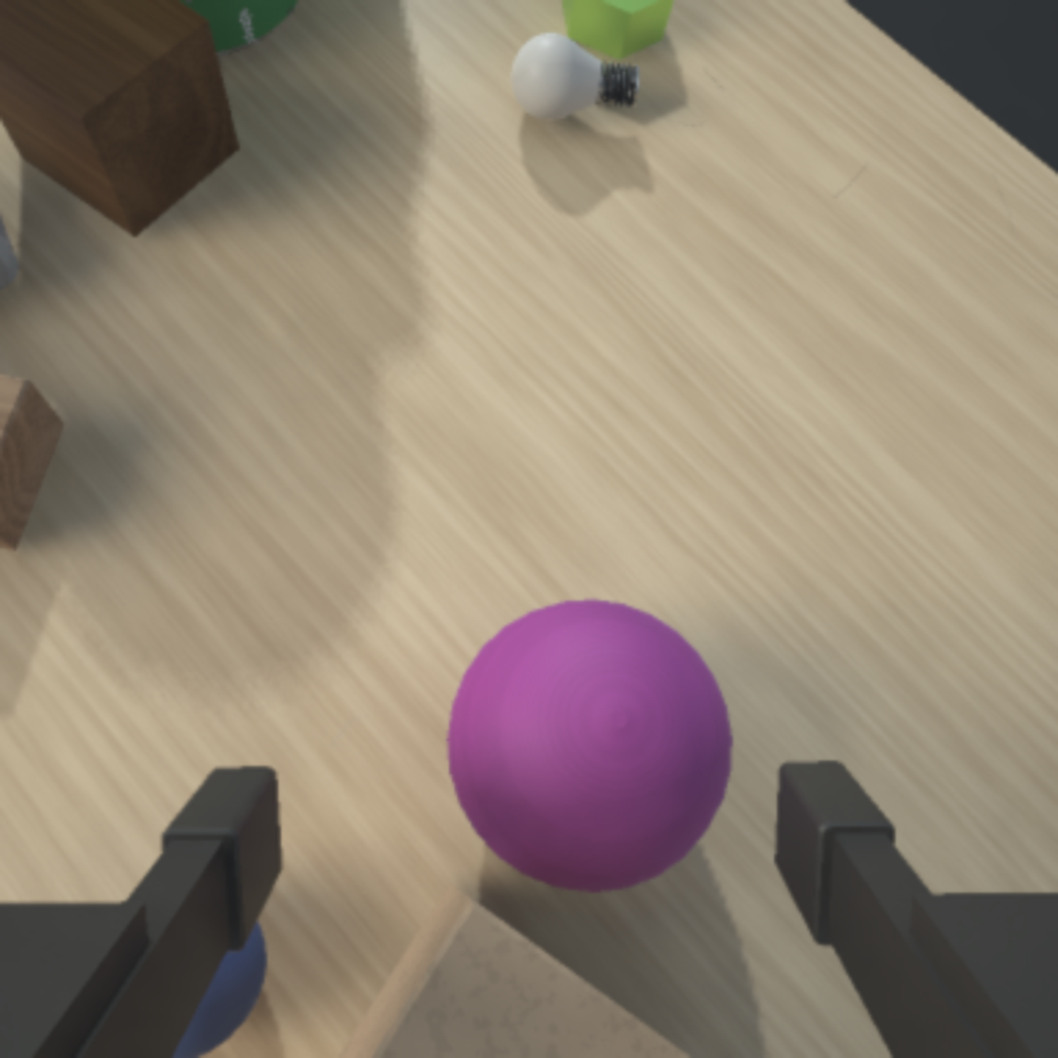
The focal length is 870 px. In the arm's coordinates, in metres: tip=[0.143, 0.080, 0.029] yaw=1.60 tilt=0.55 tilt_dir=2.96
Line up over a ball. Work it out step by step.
Ball: pixel (590, 745)
Spot straight below the gripper: (517, 821)
Gap right in the image: about 0.011 m
Gap up in the image: about 0.012 m
Image right, in the arm's axes = (cos(yaw), sin(yaw)) = (cos(1.60), sin(1.60)) = (-0.029, 1.000)
Image up, in the arm's axes = (-sin(yaw), cos(yaw)) = (-1.000, -0.029)
Move = gap right * image right + gap up * image up = 0.011 * (-0.029, 1.000) + 0.012 * (-1.000, -0.029) = (-0.012, 0.011) m
Target = tip + move = (0.143, 0.080) + (-0.012, 0.011) = (0.131, 0.091) m
Length of the move = sqrt((-0.012)^2 + 0.011^2) = 0.016 m
Lined up already (within 0.02 m)? 0.016 < 0.02, so yes
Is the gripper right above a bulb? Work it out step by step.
Bulb: pixel (568, 78)
Spot straight below the gripper: (517, 821)
Gap right in the image: about 0.020 m
Gap up in the image: about 0.205 m
Image right, in the arm's axes = (cos(yaw), sin(yaw)) = (cos(1.60), sin(1.60)) = (-0.029, 1.000)
Image up, in the arm's axes = (-sin(yaw), cos(yaw)) = (-1.000, -0.029)
Move = gap right * image right + gap up * image up = 0.020 * (-0.029, 1.000) + 0.205 * (-1.000, -0.029) = (-0.206, 0.014) m
Target = tip + move = (0.143, 0.080) + (-0.206, 0.014) = (-0.063, 0.094) m
Length of the move = sqrt((-0.206)^2 + 0.014^2) = 0.206 m
Lined up (within 0.02 m)? 0.206 >= 0.02, so no
